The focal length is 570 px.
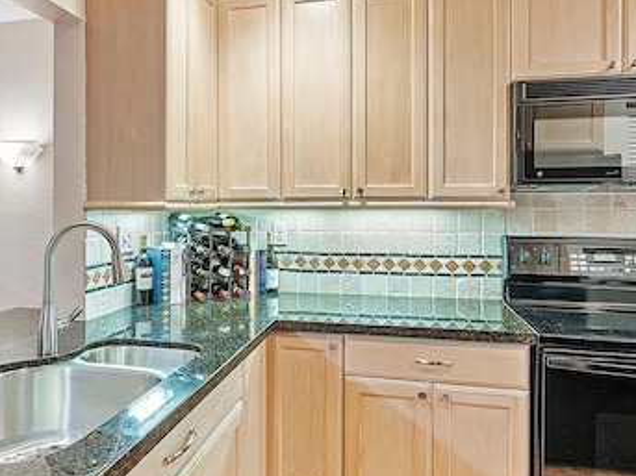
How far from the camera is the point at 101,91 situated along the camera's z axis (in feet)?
6.69

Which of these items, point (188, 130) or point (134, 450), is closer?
point (134, 450)

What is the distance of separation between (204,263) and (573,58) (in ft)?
5.64

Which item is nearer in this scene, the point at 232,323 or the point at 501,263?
the point at 232,323

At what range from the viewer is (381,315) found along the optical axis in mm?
2258

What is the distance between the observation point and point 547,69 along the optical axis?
229 centimetres

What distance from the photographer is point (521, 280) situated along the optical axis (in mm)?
2570

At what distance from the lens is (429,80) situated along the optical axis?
2.38 meters

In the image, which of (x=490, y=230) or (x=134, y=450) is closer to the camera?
(x=134, y=450)

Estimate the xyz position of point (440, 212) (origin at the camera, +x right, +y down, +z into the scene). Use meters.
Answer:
(0.55, -0.12, 2.69)

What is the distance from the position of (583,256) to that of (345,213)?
103 cm

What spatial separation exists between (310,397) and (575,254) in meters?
1.29

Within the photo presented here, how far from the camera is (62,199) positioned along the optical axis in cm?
204

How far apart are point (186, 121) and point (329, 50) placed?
71cm

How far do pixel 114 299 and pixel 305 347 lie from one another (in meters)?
0.78

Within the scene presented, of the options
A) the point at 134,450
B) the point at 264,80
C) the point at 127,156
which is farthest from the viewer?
the point at 264,80

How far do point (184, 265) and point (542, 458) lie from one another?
1514 mm

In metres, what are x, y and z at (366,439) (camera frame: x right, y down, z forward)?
(0.17, 0.73, 2.14)

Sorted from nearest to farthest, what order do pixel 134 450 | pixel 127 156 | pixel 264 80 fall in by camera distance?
pixel 134 450, pixel 127 156, pixel 264 80

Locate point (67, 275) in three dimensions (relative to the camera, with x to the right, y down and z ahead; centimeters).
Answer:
(-92, 14, 203)

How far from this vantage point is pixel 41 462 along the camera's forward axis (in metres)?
0.93

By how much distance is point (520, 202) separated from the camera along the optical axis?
2626 millimetres

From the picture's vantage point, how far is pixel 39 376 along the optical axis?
1537mm
